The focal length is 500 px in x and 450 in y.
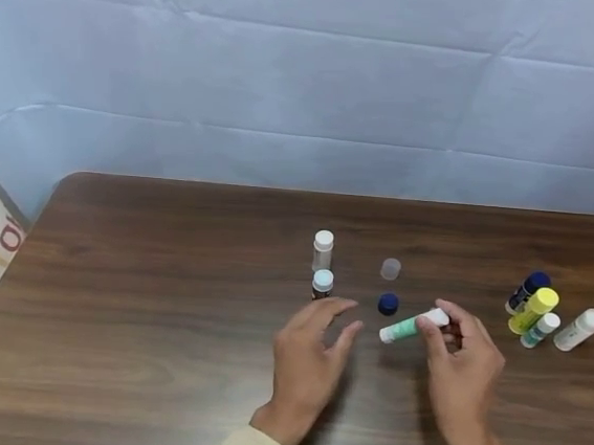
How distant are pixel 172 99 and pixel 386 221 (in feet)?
1.229

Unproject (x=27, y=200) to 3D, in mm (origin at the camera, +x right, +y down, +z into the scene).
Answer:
(-396, -40, 791)

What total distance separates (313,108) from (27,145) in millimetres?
411

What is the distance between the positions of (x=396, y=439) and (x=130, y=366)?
335mm

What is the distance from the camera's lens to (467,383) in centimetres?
47.1

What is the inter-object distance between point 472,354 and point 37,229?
2.159 feet

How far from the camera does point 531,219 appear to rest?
797 millimetres

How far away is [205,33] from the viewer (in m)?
0.544

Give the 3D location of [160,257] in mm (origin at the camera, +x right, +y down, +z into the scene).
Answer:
(-198, 54, 776)

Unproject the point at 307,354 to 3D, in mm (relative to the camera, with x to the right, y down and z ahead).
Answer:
(12, 137, 495)

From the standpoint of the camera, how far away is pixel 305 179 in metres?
0.764

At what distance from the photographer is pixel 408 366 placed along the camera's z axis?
0.642 metres

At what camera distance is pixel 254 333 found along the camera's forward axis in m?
0.693

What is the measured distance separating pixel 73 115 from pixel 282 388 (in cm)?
50.5

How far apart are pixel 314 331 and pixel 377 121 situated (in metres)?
0.306

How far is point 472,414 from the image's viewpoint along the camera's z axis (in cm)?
46.2

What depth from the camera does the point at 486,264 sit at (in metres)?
0.740

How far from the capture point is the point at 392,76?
55.4cm
